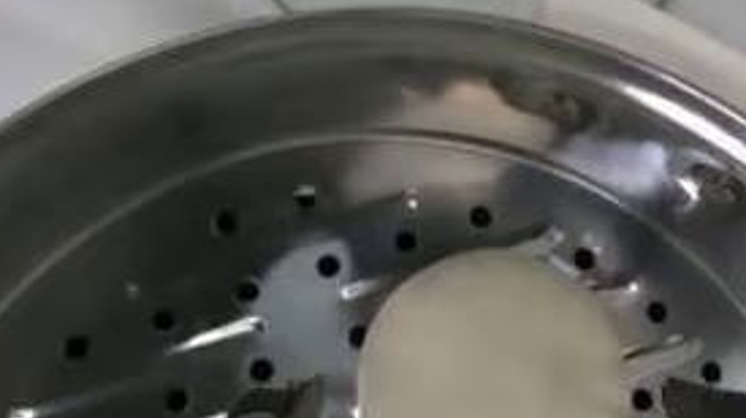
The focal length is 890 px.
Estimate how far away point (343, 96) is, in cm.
24.1
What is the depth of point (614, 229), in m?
0.270
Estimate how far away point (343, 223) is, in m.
0.270
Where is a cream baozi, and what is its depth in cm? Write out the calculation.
Location: (495, 362)
Opposite edges: (359, 365), (627, 365)
Size in pixels = 627 - 359 = 268 px
Physical size ≈ 7.1 cm
Distance from the camera = focal length × physical size / size in pixels = 890 × 7.1 / 268 = 23.6 cm
